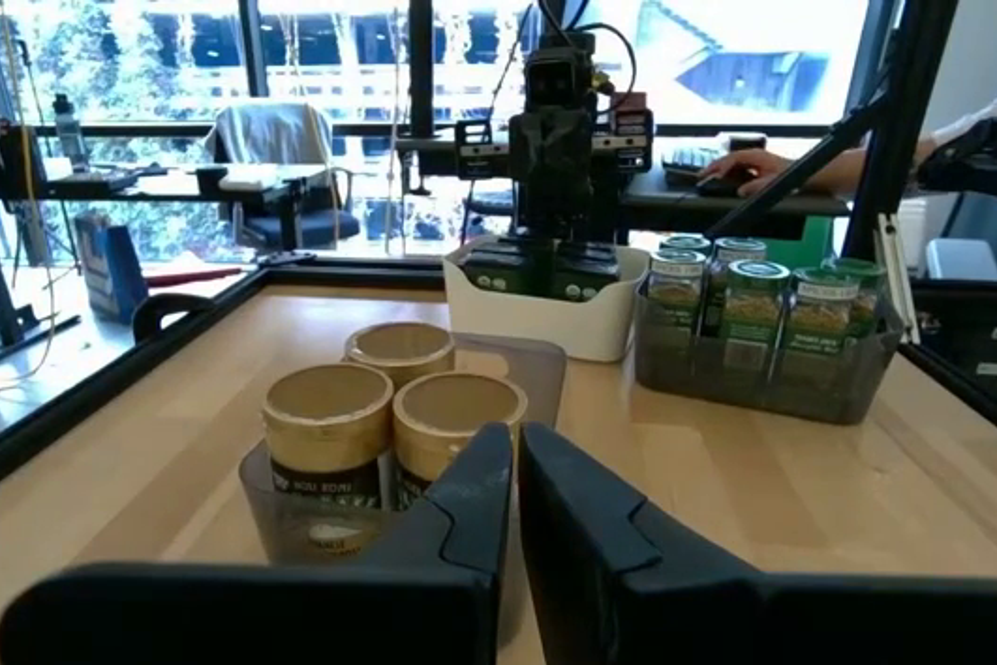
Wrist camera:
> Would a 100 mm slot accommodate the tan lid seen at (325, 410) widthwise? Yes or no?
yes
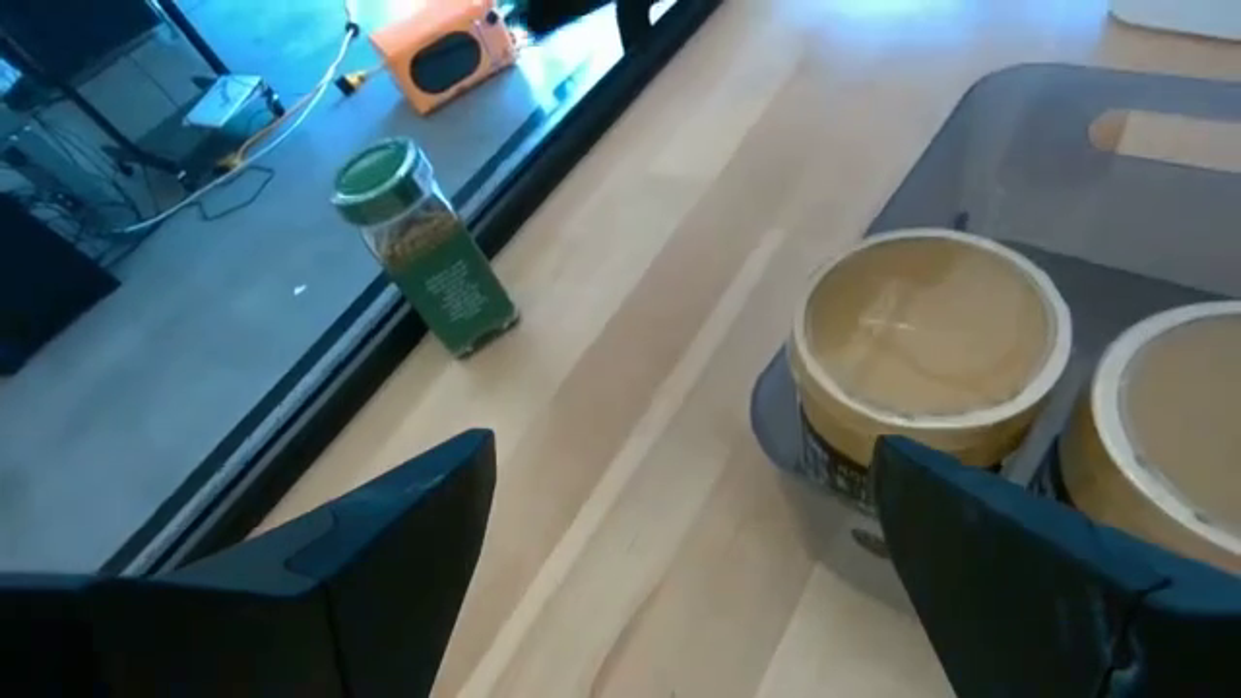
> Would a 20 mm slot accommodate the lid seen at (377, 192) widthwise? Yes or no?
no
